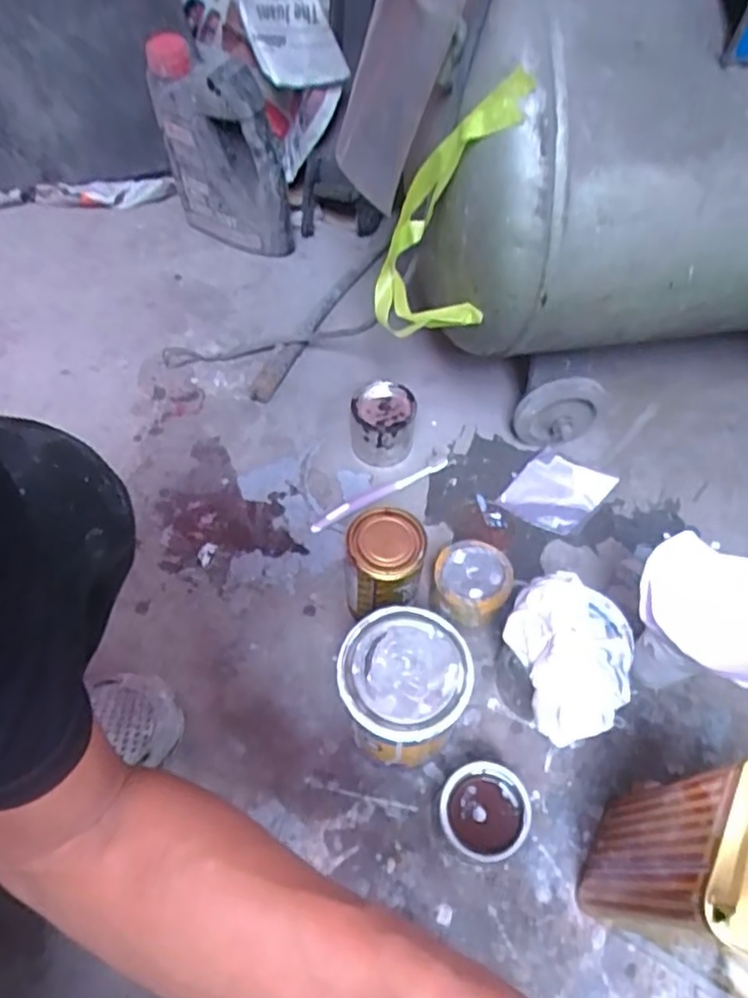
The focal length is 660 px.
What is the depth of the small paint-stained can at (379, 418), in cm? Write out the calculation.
Edge pixels: (382, 379), (382, 468)
Real size across the line of sight ≈ 10.4 cm
Size in the image = 468 - 379 = 89 px
Depth = focal length * real size / size in the image = 660 * 10.4 / 89 = 77.1 cm
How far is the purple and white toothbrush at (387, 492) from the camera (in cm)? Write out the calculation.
Edge pixels: (310, 528), (447, 459)
Real size across the line of sight ≈ 17.7 cm
Size in the image = sqrt((447 - 310)^2 + (528 - 459)^2) = 153 px
Depth = focal length * real size / size in the image = 660 * 17.7 / 153 = 76.4 cm
